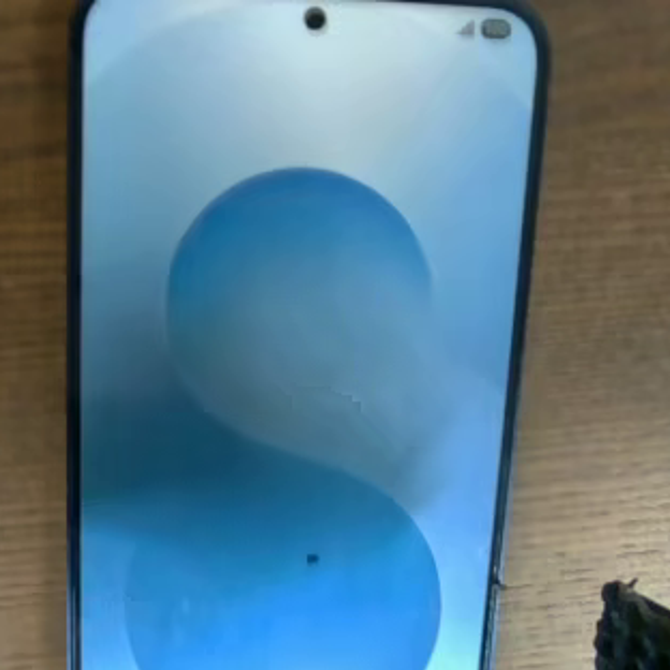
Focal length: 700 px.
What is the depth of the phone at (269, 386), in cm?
12.1
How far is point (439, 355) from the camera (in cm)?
11.9
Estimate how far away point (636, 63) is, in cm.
12.2
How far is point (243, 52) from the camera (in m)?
0.11
